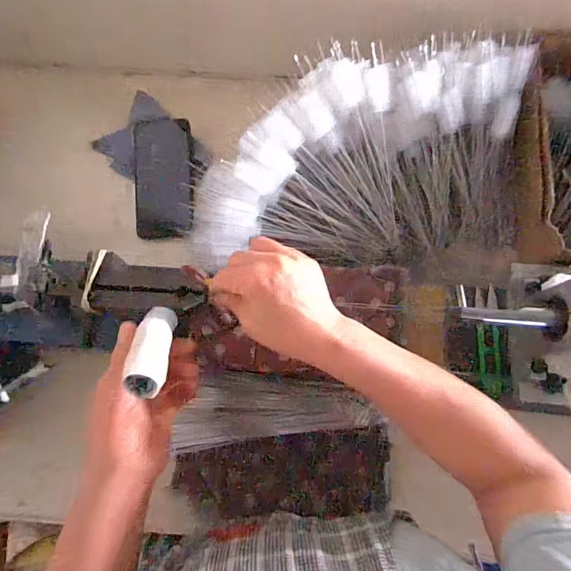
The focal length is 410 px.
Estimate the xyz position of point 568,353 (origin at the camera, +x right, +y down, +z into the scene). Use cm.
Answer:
(28.3, 6.9, 41.3)

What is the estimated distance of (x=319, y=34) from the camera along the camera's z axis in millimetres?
598

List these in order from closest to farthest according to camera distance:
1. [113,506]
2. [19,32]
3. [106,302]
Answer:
[113,506] → [106,302] → [19,32]

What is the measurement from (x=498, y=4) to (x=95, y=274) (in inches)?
23.72

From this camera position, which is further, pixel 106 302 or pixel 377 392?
pixel 106 302

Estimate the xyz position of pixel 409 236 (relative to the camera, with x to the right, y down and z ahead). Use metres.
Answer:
(0.153, -0.061, 0.509)

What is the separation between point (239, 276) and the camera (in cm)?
32.9

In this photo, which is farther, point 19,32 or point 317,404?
point 19,32

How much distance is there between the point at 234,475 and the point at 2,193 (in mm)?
532

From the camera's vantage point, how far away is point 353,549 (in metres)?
0.298

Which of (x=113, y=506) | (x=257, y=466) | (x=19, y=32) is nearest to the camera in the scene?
(x=113, y=506)

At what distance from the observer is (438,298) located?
474 millimetres

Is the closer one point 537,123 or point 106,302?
point 106,302

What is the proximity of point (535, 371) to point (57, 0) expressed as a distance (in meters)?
0.758

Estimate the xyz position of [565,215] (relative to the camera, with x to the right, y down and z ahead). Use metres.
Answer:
(0.349, -0.087, 0.514)

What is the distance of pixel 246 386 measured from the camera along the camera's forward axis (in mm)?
491

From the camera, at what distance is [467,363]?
1.510 feet

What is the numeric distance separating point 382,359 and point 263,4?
1.735ft

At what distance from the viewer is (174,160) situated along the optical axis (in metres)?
0.555

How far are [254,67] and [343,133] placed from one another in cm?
29.2

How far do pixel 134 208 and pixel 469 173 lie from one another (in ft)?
1.415

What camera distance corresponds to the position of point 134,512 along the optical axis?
0.312 metres

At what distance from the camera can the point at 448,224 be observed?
1.687 feet
